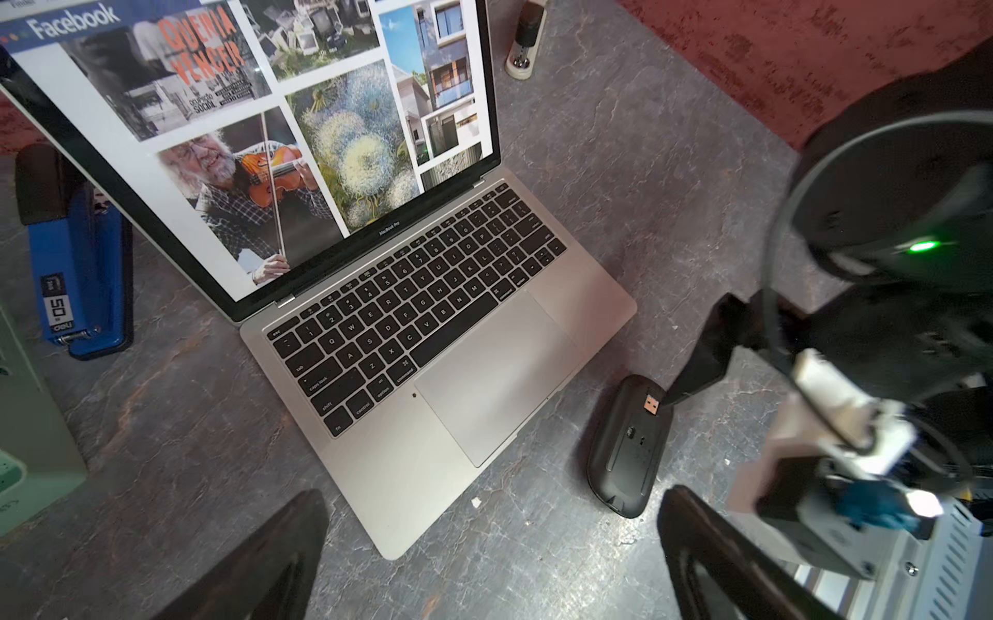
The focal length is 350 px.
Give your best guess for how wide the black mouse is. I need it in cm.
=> 5.7 cm.
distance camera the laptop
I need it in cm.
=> 30.9 cm.
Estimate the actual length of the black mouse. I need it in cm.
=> 10.9 cm.
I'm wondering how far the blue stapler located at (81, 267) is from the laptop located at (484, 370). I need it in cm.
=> 31.1 cm.
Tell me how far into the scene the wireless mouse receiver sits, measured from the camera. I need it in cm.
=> 30.8 cm.
